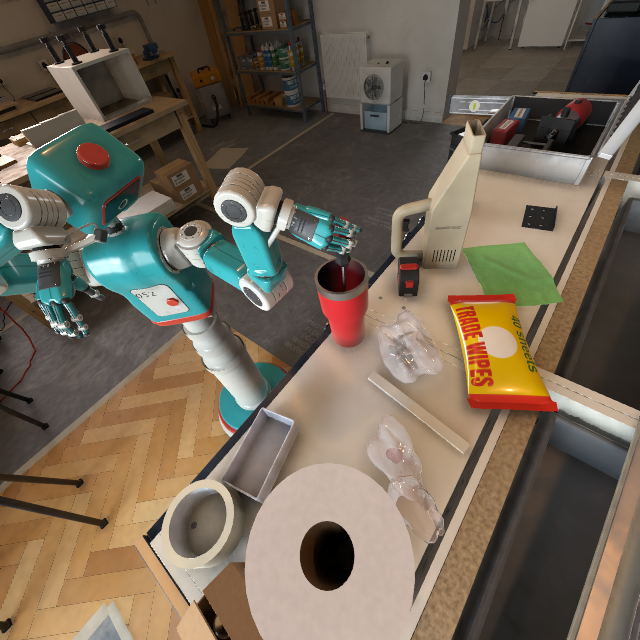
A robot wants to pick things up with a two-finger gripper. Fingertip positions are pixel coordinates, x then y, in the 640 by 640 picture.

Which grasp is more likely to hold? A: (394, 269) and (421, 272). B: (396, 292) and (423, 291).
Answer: A

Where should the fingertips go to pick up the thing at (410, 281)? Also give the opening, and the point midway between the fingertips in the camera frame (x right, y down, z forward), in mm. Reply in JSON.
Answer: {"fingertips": [[394, 277], [422, 275]], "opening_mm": 63, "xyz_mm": [201, -99, 691]}

